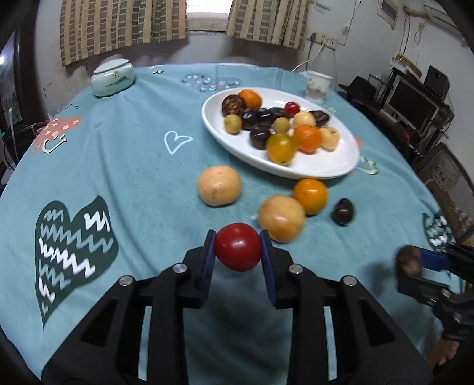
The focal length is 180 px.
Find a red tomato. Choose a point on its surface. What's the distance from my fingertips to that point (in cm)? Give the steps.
Where the fingertips would meet: at (236, 235), depth ≈ 13.1 cm
Red tomato: at (238, 247), depth ≈ 10.3 cm
Ahead = object depth − fingertip depth = 10.3 − 13.1 = -2.8 cm
Right of the fingertips ≈ 0.1 cm
Down from the fingertips ≈ 0.0 cm
Straight-line distance = √(ahead² + right² + down²) = √((-2.8)² + 0.1² + 0.0²) = 2.8 cm
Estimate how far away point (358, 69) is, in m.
0.95
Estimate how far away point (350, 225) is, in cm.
18.5
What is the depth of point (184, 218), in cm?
16.8
